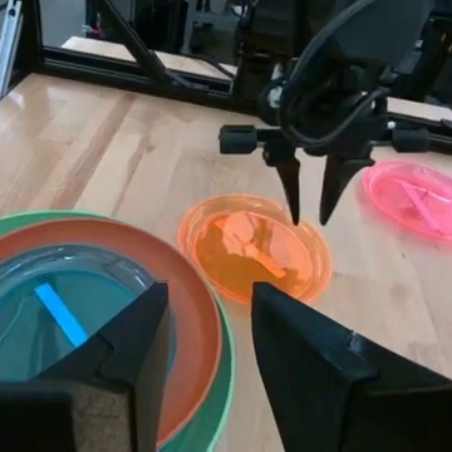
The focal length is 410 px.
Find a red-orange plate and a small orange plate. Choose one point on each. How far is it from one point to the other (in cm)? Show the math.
Red-orange plate: pixel (107, 234), depth ~ 34.4 cm
Small orange plate: pixel (240, 240), depth ~ 43.4 cm
Offset across the image ~ 12.8 cm
Depth offset = 43.4 - 34.4 = 9.0 cm
Straight-line distance = sqrt(offset across the image**2 + depth offset**2) = sqrt(12.8**2 + 9.0**2) = 15.6 cm
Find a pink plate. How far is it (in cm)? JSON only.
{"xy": [413, 193], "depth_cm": 53.7}
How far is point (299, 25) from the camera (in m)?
0.34
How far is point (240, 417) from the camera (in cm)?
29.9
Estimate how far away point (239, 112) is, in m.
0.65
